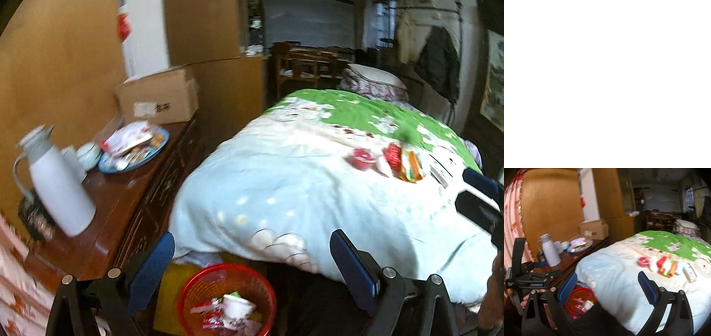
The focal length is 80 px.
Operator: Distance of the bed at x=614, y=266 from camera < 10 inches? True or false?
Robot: false
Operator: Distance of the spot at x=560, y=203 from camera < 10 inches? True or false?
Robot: false
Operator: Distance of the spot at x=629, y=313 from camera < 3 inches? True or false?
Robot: false
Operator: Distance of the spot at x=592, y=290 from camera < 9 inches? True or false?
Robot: false
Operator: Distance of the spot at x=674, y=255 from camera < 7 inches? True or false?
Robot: false
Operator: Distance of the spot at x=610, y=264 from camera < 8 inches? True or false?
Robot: false
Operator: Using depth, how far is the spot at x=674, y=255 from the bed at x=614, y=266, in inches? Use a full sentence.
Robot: In the real scene, the spot at x=674, y=255 and the bed at x=614, y=266 are separated by 14.2 inches, point to point.
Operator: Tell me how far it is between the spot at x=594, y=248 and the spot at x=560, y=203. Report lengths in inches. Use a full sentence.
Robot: Measured in 3D, the distance from the spot at x=594, y=248 to the spot at x=560, y=203 is 32.7 inches.
